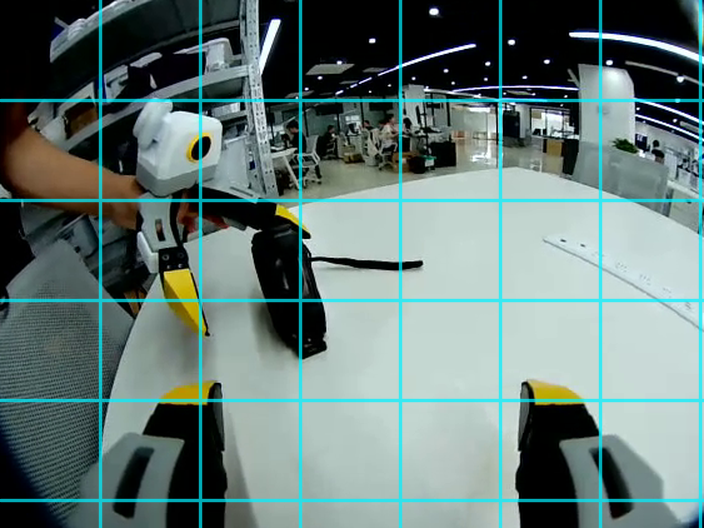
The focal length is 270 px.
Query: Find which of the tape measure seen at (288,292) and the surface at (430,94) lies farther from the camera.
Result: The surface at (430,94)
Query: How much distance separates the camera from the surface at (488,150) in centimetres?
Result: Approximately 458.8 centimetres
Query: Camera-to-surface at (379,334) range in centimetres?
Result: Approximately 21.5 centimetres
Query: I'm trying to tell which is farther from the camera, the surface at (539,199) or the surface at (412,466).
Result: The surface at (539,199)
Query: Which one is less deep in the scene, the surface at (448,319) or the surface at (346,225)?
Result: The surface at (448,319)
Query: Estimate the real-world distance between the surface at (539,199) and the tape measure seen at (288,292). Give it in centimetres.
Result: Approximately 57.0 centimetres
